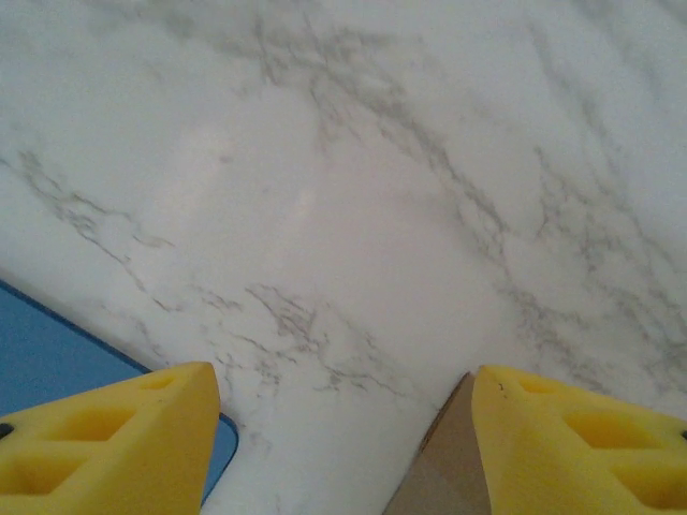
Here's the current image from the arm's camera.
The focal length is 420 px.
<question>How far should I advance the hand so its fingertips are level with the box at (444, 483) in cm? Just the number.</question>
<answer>6.6</answer>
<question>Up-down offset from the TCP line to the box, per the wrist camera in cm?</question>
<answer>14.2 down</answer>
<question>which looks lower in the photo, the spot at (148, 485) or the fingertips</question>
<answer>the spot at (148, 485)</answer>
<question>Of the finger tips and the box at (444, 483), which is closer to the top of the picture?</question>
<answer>the finger tips</answer>
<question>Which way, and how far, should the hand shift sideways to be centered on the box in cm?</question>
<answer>5.3 right</answer>
